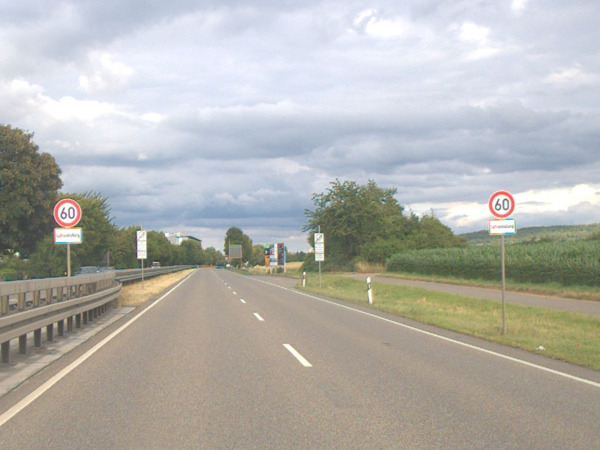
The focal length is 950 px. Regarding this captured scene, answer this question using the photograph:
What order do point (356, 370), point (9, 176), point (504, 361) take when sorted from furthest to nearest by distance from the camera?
point (9, 176) > point (504, 361) > point (356, 370)

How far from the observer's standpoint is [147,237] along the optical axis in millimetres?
59173

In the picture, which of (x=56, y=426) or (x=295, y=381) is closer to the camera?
(x=56, y=426)

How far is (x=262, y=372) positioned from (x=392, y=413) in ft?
12.7

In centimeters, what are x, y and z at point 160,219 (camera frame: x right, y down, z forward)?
(-882, -34, 5958)

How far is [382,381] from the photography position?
12538mm

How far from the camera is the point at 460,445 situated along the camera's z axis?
8281mm

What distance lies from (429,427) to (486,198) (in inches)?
516

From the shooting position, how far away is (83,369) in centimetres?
1336

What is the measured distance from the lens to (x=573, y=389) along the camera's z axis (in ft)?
38.9

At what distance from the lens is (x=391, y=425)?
9.07 metres

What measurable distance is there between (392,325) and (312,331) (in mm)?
2861

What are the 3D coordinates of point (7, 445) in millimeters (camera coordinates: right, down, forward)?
(-2451, 1760, 7763)

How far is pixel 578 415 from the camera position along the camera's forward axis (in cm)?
977

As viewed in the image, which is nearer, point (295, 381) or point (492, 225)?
point (295, 381)

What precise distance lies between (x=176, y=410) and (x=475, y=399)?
3.52m

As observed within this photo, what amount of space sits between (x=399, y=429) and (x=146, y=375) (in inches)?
195

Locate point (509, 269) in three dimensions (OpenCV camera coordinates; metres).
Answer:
(10.38, 2.08, 47.73)

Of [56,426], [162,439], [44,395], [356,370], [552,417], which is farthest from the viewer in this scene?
[356,370]

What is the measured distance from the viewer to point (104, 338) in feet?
61.3

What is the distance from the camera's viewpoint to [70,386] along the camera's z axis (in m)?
11.5

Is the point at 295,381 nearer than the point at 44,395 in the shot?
No

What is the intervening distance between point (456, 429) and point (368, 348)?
863cm
